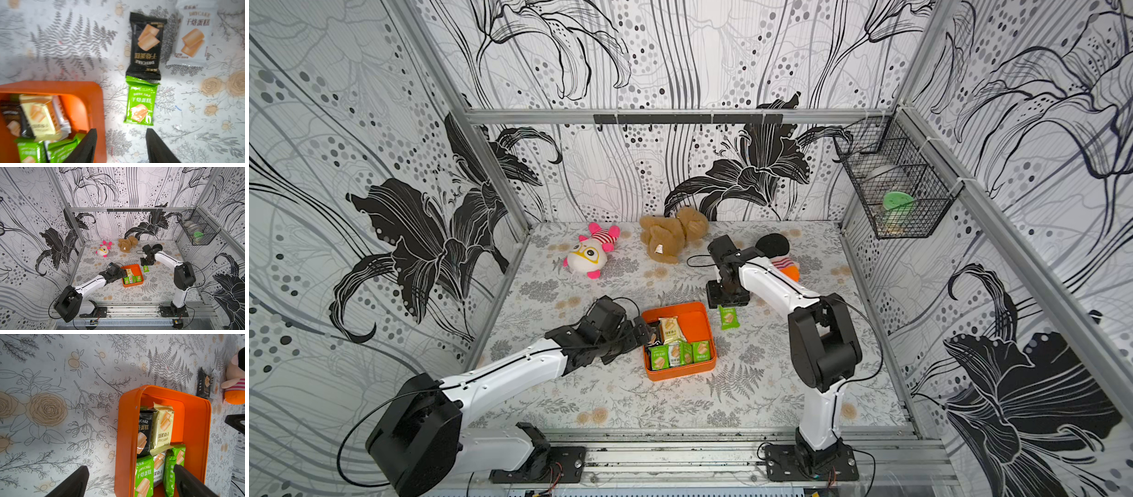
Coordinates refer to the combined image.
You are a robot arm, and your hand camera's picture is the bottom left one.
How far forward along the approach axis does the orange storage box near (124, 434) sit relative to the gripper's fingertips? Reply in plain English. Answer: Something like 0.048 meters.
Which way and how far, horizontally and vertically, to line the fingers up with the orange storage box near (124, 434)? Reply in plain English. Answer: Go 0.007 meters to the left and 0.006 meters up.
